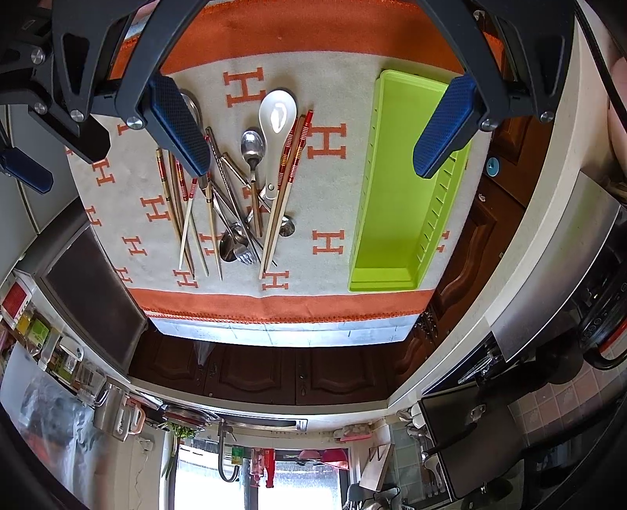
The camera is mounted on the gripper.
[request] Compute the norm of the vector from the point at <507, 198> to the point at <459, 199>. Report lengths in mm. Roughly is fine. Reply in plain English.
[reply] From the point at <507, 198> to the point at <459, 199> it is 113 millimetres.
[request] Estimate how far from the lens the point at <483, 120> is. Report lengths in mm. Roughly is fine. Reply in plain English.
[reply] Along the camera's viewing axis, the point at <483, 120> is 62 millimetres out.
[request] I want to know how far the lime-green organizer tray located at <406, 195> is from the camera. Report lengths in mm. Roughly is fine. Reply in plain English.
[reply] The lime-green organizer tray located at <406, 195> has a depth from the camera of 305 millimetres.
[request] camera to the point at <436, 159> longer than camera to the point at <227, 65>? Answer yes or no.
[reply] No.
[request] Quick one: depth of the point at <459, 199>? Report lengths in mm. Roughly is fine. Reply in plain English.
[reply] Along the camera's viewing axis, the point at <459, 199> is 311 millimetres out.
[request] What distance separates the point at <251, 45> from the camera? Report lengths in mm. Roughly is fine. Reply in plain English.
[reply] From where the picture was taken, the point at <251, 45> is about 186 millimetres away.
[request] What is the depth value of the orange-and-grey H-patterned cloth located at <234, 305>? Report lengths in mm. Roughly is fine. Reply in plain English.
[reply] Measured from the camera, the orange-and-grey H-patterned cloth located at <234, 305> is 443 millimetres away.
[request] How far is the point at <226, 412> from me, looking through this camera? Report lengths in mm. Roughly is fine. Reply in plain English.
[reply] The point at <226, 412> is at a depth of 735 millimetres.
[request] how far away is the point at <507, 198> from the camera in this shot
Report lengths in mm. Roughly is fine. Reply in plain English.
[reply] The estimated depth of the point at <507, 198> from the camera is 311 millimetres.
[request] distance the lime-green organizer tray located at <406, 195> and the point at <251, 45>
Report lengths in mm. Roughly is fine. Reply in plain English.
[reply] Measured point to point, the lime-green organizer tray located at <406, 195> and the point at <251, 45> are 269 millimetres apart.
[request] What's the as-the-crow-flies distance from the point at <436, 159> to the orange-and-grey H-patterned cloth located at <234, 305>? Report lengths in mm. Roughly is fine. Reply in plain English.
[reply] Measured point to point, the point at <436, 159> and the orange-and-grey H-patterned cloth located at <234, 305> are 440 millimetres apart.
